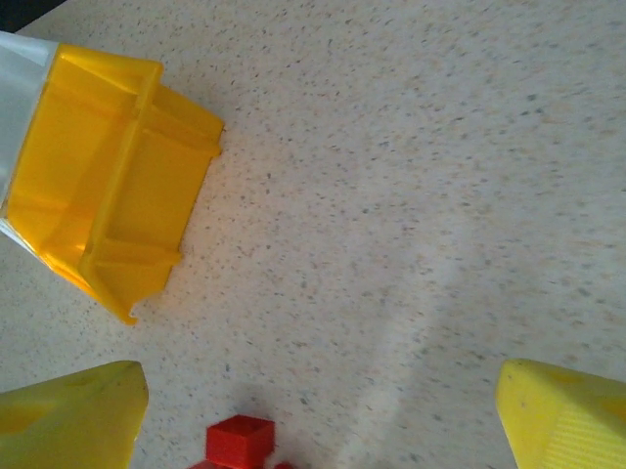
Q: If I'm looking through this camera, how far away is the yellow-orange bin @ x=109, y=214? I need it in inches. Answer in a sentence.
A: The yellow-orange bin @ x=109, y=214 lies at roughly 9.4 inches from the camera.
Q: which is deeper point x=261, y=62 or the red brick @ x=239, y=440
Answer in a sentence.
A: From the camera's viewpoint, the farther of point x=261, y=62 and the red brick @ x=239, y=440 is point x=261, y=62.
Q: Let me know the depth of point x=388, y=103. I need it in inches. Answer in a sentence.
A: From the look of it, point x=388, y=103 is 9.6 inches from the camera.
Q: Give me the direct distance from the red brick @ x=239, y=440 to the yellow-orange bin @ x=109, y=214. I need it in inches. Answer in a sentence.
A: The 3D distance between the red brick @ x=239, y=440 and the yellow-orange bin @ x=109, y=214 comes to 6.3 inches.
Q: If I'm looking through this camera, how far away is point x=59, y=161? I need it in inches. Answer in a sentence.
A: Along the camera's viewing axis, point x=59, y=161 is 12.0 inches out.
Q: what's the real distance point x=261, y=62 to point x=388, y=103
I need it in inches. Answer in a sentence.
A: The distance from point x=261, y=62 to point x=388, y=103 is 4.5 inches.
